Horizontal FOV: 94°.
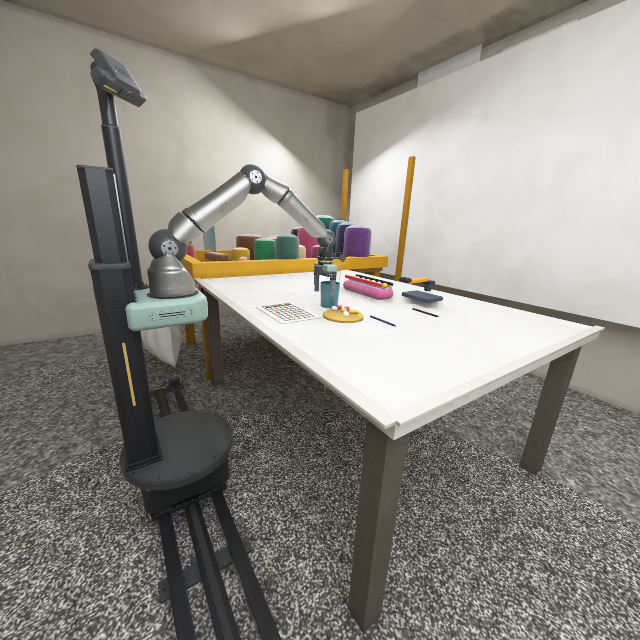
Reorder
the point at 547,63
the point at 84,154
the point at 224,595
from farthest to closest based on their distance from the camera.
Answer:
1. the point at 84,154
2. the point at 547,63
3. the point at 224,595

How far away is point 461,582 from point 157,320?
130.8 centimetres

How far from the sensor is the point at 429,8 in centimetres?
200.3

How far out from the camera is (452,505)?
1257 millimetres

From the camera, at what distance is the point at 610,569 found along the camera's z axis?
3.413 ft

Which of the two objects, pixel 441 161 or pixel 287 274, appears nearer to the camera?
pixel 287 274

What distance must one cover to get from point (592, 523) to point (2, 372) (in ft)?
11.605

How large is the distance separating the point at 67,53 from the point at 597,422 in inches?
180.21

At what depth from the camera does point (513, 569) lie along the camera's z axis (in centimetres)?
102.8

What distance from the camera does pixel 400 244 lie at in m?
2.883

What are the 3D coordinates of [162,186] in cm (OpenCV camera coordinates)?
(-152.1, -128.9, 289.2)

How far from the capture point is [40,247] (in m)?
2.537

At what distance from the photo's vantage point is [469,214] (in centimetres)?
245.8

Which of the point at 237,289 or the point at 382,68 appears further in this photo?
the point at 382,68

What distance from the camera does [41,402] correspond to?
6.008 feet

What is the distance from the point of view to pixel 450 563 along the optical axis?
1.039 meters

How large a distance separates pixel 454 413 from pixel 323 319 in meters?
1.228

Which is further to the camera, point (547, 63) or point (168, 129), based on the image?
point (168, 129)

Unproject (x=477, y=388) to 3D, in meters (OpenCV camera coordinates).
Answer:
(0.377, 0.164, 0.716)

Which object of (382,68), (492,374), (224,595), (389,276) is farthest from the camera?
(389,276)

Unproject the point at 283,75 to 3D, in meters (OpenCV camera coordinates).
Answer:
(-0.366, -2.449, 2.999)

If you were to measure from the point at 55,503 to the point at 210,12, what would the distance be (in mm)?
3074

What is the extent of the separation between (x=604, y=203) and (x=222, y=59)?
323.8cm
